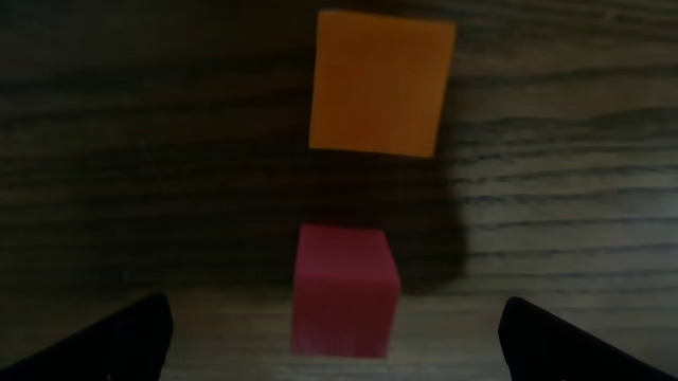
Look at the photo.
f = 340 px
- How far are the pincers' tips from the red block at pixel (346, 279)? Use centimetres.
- 2.3 centimetres
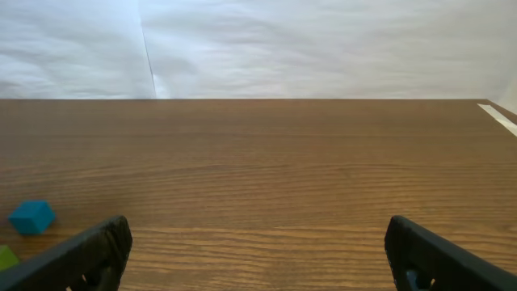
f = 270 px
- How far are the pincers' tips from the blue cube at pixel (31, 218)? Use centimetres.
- 32.1 centimetres
